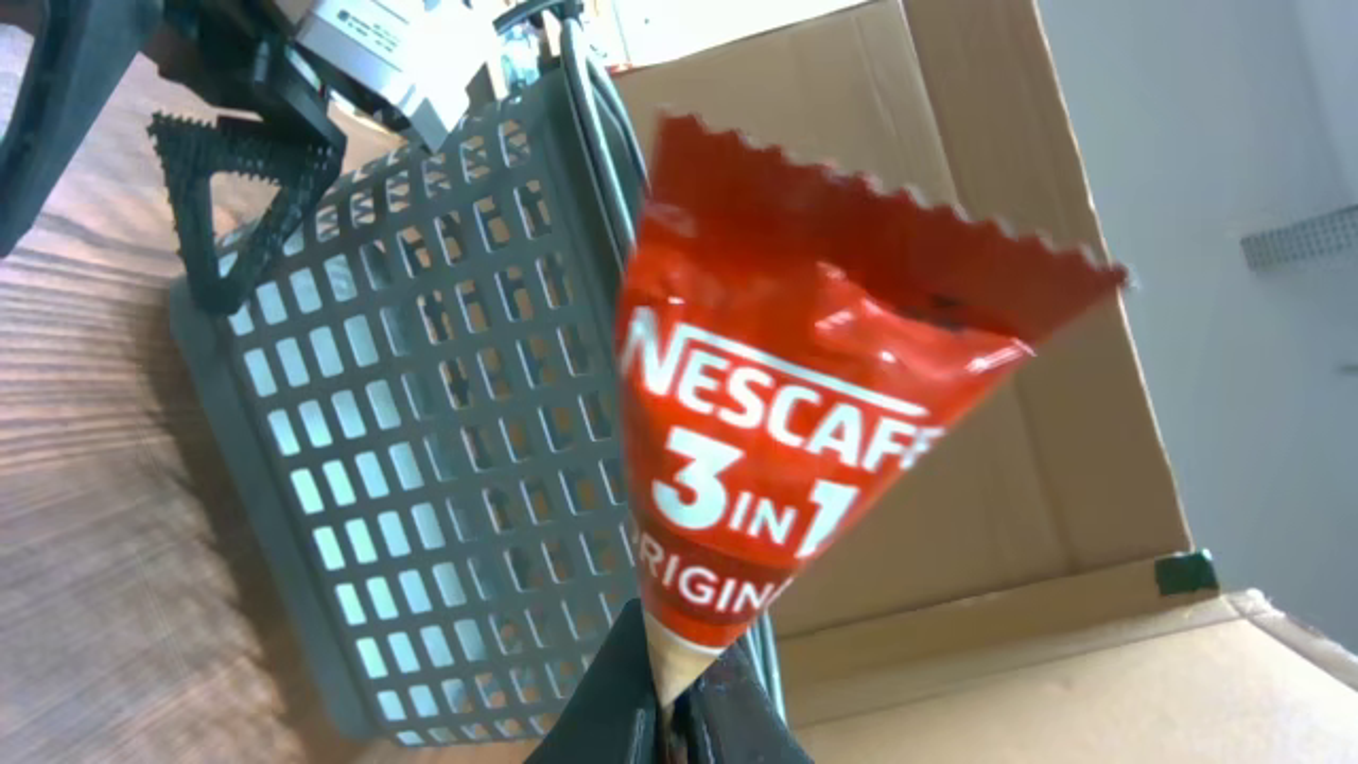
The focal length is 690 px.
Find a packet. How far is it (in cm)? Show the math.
Position in the image: (832, 308)
Edges: (643, 218), (888, 482)
Apparent size = √((888 − 643)² + (482 − 218)²) = 360 px
Actual size ≈ 3.3 cm
Distance from the camera = focal length × actual size / apparent size = 690 × 3.3 / 360 = 6.3 cm
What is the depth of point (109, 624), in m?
0.314
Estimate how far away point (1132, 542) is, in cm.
73.9
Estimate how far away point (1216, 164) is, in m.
2.444
